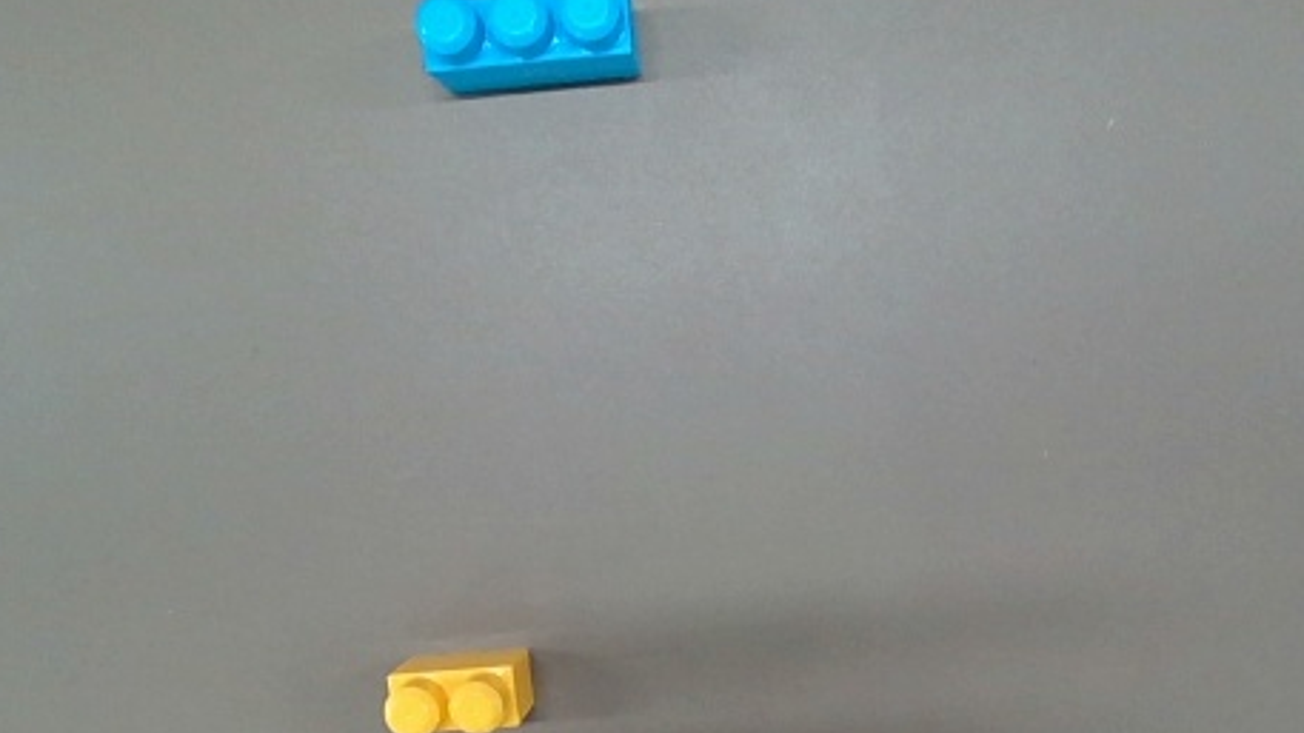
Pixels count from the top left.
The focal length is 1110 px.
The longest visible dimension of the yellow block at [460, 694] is 6.9 cm.
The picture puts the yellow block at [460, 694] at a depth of 52.3 cm.
